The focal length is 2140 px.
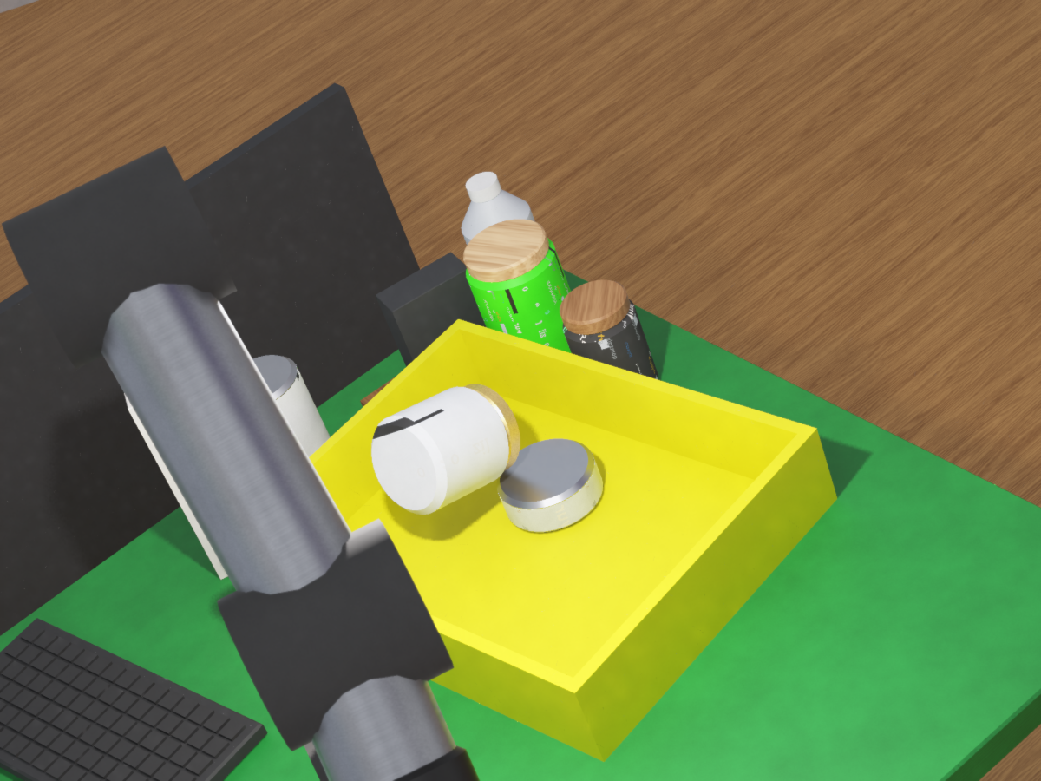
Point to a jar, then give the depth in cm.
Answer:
(445, 448), 170.2 cm

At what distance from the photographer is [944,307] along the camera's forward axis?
3.13m

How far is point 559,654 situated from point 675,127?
2.21m

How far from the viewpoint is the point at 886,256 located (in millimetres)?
3274

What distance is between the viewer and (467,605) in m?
1.73

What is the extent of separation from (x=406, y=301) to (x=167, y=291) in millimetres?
943

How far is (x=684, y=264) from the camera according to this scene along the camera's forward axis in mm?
3421

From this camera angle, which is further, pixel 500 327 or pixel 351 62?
pixel 351 62

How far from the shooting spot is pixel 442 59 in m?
4.21

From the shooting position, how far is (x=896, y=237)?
10.837 feet

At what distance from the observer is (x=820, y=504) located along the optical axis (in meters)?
1.68

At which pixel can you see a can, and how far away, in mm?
(550, 485), 1760 mm

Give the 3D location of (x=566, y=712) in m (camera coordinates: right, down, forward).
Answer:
(0.034, 0.233, 1.546)

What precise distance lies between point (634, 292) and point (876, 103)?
571 millimetres

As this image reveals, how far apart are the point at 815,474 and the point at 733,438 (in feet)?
0.28

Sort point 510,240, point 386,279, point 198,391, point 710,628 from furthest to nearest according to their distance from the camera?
point 386,279 > point 510,240 > point 710,628 > point 198,391

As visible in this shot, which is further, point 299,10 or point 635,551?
point 299,10

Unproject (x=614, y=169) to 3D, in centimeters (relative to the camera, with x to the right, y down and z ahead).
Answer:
(16.3, -38.2, 370.3)

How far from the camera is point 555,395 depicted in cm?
186.9
